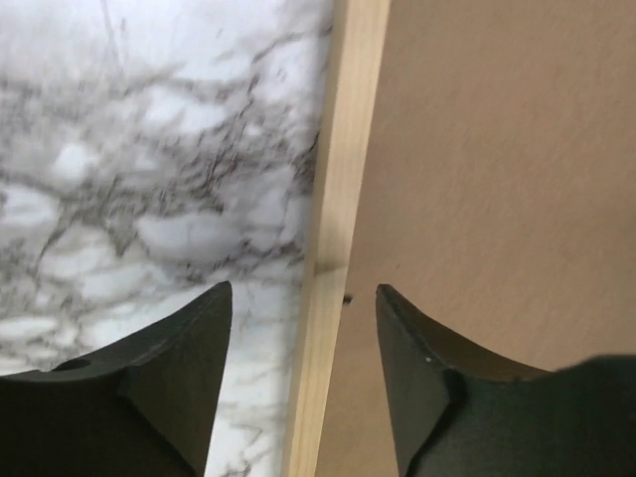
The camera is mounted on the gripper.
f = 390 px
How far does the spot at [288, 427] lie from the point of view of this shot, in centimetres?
around 20.7 centimetres
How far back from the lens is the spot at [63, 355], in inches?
around 6.4 inches
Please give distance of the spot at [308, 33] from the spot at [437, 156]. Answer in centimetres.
around 7.3 centimetres
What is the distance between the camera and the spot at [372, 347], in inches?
around 7.9 inches
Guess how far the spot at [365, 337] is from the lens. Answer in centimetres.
around 19.7 centimetres
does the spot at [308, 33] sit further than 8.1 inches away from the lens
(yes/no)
no
